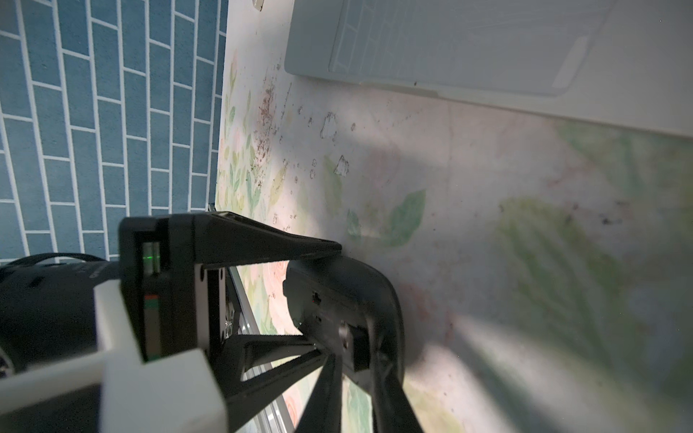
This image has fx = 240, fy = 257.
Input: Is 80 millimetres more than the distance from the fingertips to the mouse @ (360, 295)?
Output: yes
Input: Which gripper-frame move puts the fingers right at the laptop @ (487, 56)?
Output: 49 millimetres to the right, 99 millimetres up, 43 millimetres forward
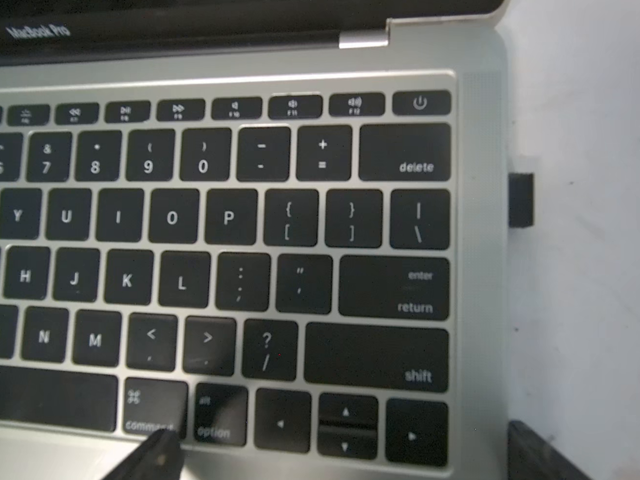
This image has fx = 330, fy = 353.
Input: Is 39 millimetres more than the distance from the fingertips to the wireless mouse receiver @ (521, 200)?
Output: no
